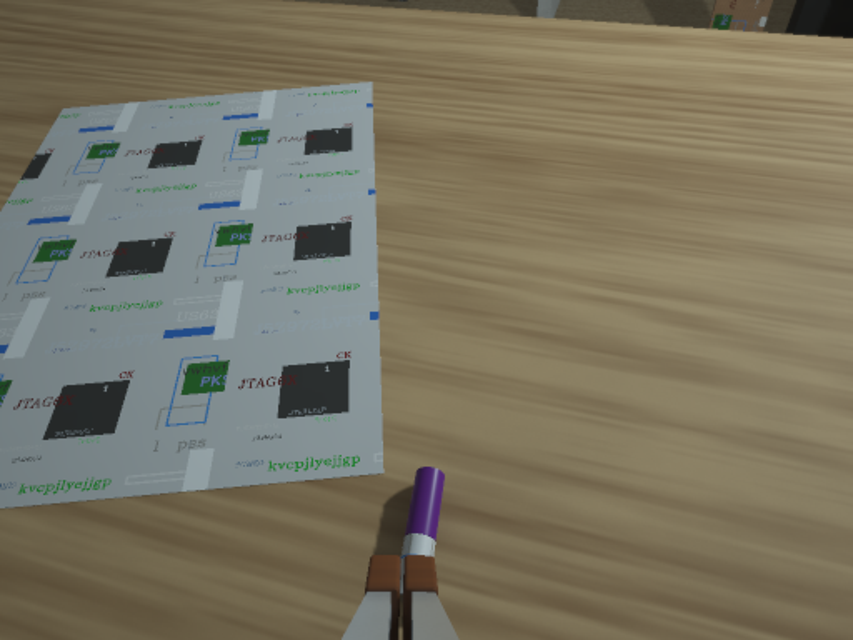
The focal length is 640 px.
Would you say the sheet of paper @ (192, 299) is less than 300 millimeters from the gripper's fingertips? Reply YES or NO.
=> YES
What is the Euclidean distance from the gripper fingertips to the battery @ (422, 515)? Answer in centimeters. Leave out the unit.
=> 5.3
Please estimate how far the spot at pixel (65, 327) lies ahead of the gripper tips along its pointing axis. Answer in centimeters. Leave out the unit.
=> 13.9
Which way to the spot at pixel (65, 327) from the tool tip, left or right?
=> left
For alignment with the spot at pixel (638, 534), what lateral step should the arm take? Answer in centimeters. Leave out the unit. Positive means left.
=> -7.9
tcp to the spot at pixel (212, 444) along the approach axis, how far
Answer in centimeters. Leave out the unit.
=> 9.1
